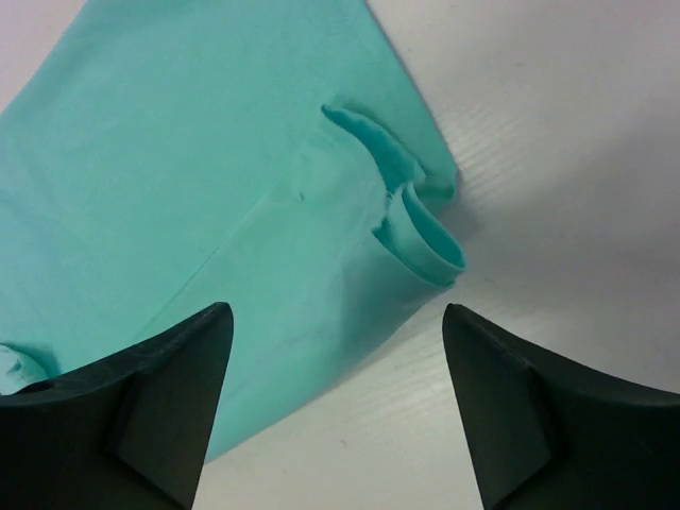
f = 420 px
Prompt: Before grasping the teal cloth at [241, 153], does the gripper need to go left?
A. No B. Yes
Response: B

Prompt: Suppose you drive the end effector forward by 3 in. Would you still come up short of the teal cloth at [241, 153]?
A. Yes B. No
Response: A

